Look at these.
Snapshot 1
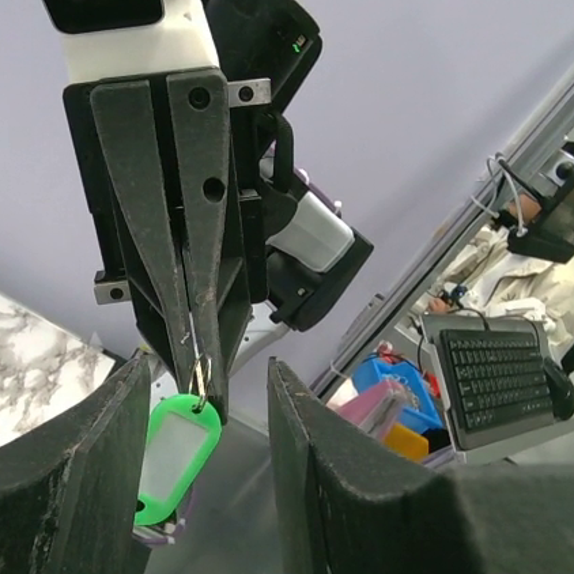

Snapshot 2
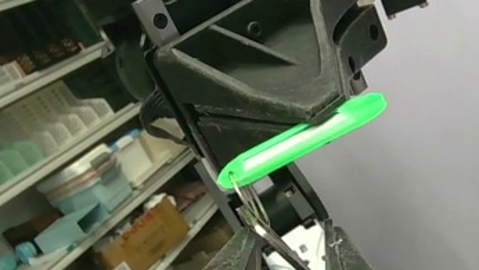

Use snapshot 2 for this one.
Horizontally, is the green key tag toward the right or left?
right
